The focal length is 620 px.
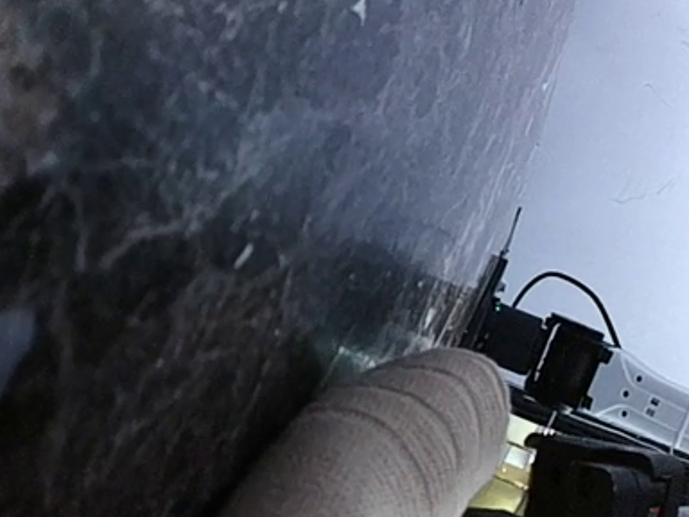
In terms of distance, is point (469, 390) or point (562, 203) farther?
point (562, 203)

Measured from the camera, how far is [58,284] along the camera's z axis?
4.3 centimetres

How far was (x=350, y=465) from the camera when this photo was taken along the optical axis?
0.294ft

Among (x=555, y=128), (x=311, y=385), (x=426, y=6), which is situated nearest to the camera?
(x=426, y=6)

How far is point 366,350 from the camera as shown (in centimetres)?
16.2

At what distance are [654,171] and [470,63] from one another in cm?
63.1

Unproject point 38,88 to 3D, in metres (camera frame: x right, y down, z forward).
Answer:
(-0.019, -0.011, 0.035)

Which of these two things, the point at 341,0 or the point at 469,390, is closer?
the point at 341,0

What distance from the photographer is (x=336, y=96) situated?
8.0cm

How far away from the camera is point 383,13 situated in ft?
0.281

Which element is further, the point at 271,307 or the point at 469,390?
the point at 469,390

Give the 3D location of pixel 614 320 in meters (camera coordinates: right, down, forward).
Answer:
(0.372, 0.083, 0.790)

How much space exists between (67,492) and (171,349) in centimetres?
1.9

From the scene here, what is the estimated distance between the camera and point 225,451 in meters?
0.089

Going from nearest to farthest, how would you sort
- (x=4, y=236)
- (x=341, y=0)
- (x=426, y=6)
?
1. (x=4, y=236)
2. (x=341, y=0)
3. (x=426, y=6)

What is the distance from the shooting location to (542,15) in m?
0.285

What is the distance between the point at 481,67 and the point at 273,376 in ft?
0.387

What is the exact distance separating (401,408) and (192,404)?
0.043 meters

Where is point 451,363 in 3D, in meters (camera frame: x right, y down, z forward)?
(0.022, 0.022, 0.126)

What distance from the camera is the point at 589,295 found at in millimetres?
777

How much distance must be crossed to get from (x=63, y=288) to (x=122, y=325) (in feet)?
0.034

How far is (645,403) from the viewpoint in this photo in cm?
50.9
